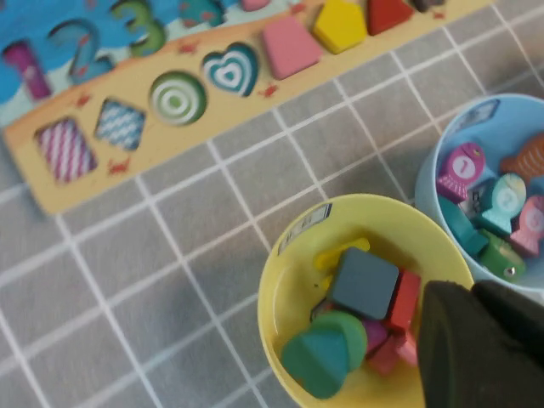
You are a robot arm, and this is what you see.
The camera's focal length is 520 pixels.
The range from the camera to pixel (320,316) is 28 centimeters.
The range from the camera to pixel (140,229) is 29 centimeters.
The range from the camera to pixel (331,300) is 28 centimeters.
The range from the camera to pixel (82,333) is 28 centimeters.
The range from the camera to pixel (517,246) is 33 centimeters.
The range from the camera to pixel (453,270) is 28 centimeters.
